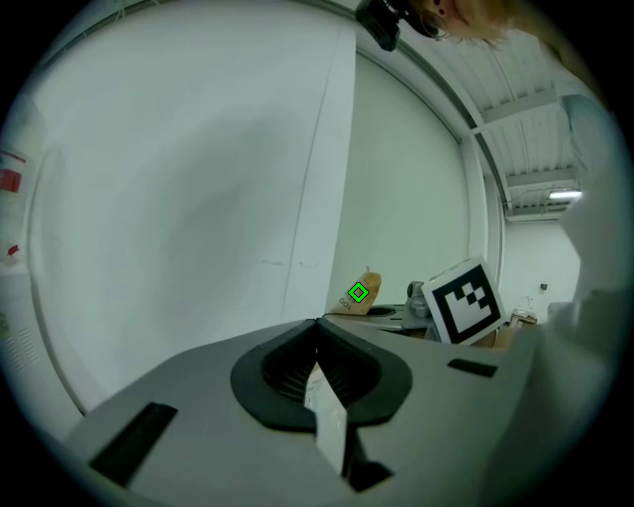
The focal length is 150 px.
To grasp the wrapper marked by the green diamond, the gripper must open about 3.2cm.
